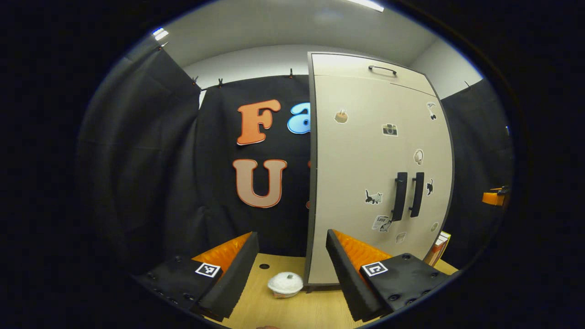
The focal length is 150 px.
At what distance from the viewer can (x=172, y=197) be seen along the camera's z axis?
0.555 meters

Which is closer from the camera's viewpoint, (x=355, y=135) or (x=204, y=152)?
(x=355, y=135)

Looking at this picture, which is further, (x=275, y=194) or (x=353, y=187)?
(x=275, y=194)

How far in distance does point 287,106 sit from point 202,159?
2.092ft

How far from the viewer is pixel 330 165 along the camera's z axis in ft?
1.261

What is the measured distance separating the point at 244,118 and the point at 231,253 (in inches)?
34.29

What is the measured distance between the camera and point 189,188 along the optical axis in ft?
2.276

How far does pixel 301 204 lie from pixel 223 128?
70.9 centimetres

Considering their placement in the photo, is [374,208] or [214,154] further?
[214,154]

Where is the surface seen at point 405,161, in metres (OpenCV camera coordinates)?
(0.369, -0.014, 0.371)

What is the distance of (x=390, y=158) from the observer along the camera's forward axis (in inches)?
14.74

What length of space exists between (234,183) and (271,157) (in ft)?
0.931

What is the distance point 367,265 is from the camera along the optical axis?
0.066 metres

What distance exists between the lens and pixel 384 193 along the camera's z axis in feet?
1.223

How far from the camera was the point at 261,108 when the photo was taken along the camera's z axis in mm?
822

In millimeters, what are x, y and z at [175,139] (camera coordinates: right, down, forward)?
(-645, -165, 607)

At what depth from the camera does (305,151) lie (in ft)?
2.607

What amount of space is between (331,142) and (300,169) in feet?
1.382

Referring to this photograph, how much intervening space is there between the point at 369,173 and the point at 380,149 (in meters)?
0.089

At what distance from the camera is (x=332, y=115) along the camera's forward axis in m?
0.385

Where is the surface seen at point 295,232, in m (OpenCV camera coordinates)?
(0.021, 0.449, 0.780)
